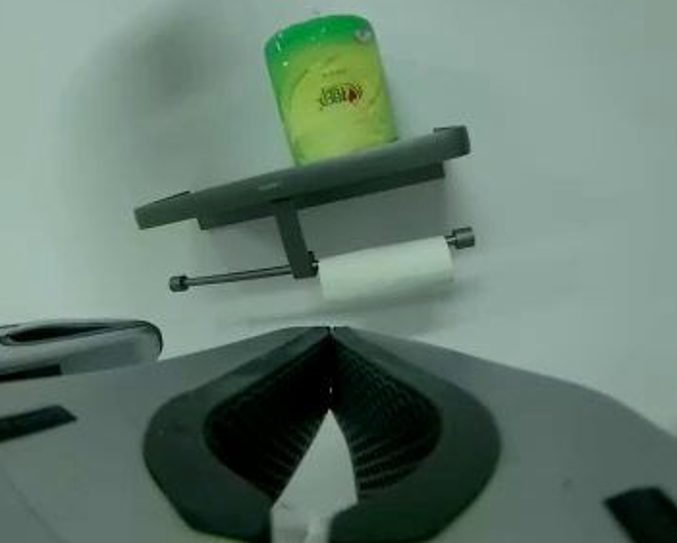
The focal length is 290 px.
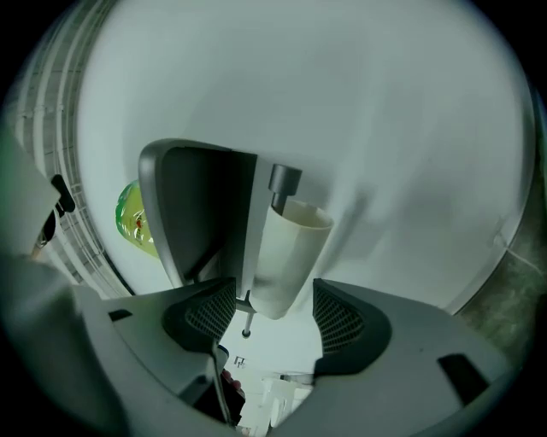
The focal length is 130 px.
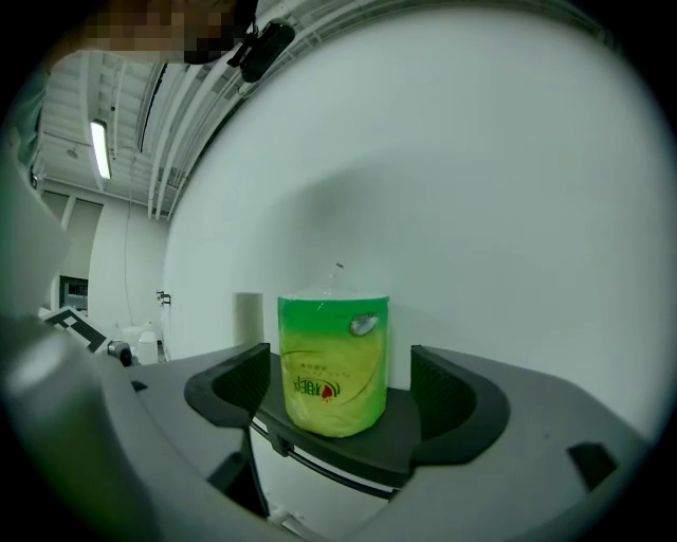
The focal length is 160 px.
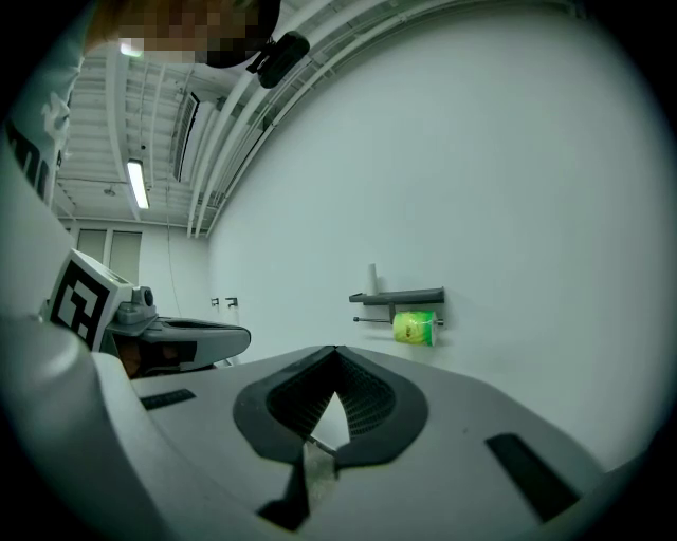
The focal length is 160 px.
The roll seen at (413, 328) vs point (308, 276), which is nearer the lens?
The roll seen at (413, 328).
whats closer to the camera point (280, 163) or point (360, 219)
Point (360, 219).
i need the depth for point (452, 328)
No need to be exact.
~40 centimetres.
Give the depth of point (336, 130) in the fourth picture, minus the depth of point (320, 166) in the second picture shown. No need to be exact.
59 centimetres.
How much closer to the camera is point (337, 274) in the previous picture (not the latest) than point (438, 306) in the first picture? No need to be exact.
14 centimetres.
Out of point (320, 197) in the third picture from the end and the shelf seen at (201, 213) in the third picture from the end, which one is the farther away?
Point (320, 197) in the third picture from the end.
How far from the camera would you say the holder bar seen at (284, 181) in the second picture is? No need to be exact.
~7 centimetres.
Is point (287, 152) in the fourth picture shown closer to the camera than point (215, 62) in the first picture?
No.
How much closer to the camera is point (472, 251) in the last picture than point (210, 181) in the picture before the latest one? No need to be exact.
24 centimetres.
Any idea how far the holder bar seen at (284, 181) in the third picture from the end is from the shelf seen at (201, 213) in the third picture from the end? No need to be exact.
~9 centimetres.
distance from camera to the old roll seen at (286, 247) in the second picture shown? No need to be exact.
~7 centimetres.
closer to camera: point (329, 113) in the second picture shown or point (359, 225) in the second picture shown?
Point (329, 113) in the second picture shown.
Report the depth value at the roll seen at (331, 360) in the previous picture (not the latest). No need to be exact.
~9 centimetres.
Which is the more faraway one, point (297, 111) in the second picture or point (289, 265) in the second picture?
Point (297, 111) in the second picture.
